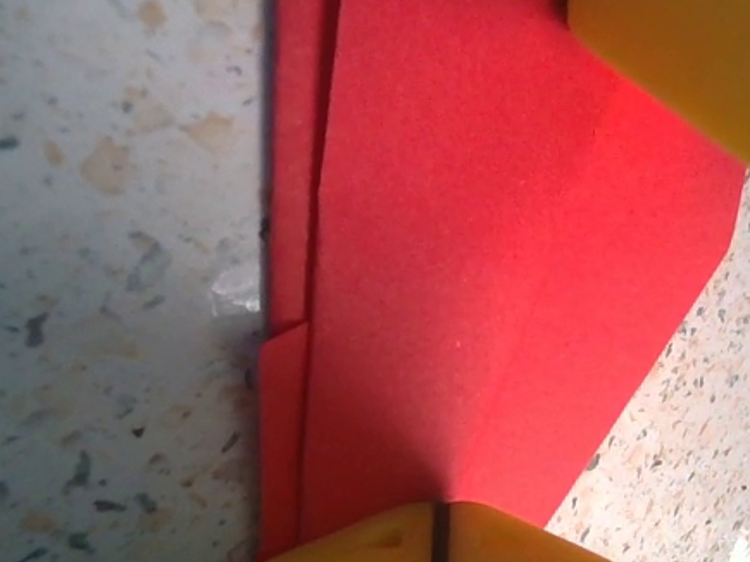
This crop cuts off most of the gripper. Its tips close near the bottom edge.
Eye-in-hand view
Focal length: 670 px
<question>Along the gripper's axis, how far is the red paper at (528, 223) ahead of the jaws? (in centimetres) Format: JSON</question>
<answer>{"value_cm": 1.3}</answer>
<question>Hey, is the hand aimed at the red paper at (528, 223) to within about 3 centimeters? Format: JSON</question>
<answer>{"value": false}</answer>
